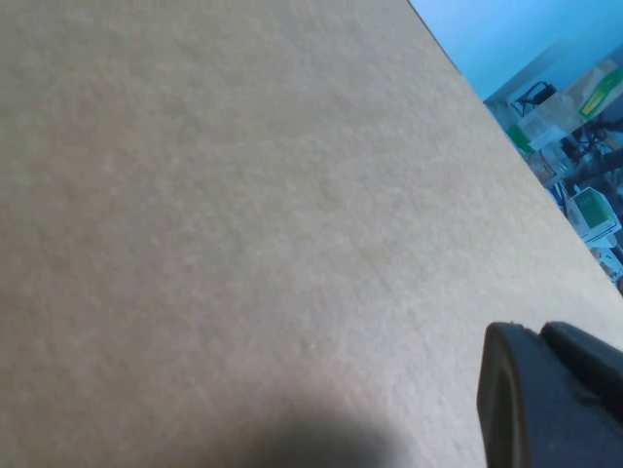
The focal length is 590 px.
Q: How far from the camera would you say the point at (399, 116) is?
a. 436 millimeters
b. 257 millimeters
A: b
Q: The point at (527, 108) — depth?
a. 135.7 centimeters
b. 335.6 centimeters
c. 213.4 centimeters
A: a
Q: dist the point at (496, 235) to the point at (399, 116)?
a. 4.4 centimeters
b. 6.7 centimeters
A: b
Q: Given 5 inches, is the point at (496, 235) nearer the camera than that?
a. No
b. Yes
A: a
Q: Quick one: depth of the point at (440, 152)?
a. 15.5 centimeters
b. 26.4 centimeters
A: b
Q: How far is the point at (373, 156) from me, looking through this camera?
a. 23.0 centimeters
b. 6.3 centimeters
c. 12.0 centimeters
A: a
